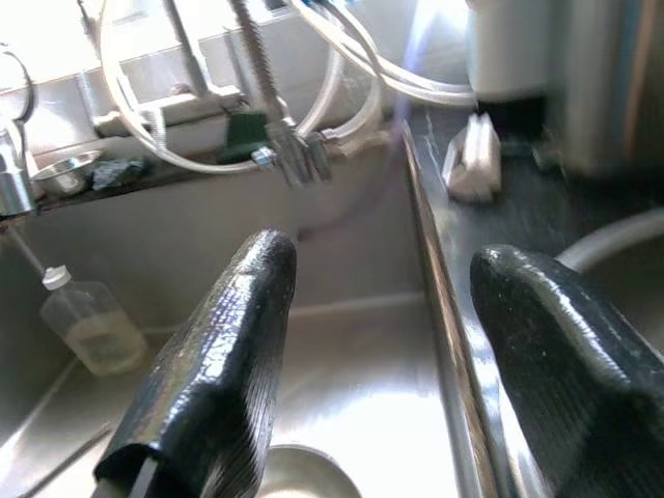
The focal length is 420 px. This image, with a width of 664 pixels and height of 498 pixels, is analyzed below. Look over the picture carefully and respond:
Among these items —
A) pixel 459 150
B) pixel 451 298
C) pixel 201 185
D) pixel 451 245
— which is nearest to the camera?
pixel 451 298

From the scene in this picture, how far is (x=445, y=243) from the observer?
236 mm

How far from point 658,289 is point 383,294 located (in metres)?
0.395

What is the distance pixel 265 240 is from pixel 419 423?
14.37 inches

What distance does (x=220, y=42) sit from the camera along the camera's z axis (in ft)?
1.455

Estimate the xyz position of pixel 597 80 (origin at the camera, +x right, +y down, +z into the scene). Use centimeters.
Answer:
(14.5, -8.9, 22.6)

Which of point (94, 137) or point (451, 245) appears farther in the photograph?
point (94, 137)

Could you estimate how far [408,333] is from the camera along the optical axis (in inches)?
19.34

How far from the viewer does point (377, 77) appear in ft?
1.106

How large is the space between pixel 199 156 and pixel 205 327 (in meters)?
0.472

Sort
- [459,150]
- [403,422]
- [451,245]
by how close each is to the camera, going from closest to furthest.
[451,245], [459,150], [403,422]

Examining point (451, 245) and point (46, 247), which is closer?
point (451, 245)

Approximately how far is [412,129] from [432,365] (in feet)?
0.806

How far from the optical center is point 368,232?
1.612 ft

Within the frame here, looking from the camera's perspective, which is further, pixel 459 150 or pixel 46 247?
pixel 46 247

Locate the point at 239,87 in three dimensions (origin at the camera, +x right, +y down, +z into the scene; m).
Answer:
(-0.101, -0.169, 0.453)

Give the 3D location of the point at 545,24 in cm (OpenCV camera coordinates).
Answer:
(15.2, -15.6, 29.5)

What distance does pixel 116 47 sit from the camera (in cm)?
47.1

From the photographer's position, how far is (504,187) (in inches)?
10.68

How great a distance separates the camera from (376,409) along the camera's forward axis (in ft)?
1.380

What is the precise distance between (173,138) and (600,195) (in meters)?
0.433

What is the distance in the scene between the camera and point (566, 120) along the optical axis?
256 mm

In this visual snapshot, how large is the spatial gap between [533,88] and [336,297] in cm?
33.2
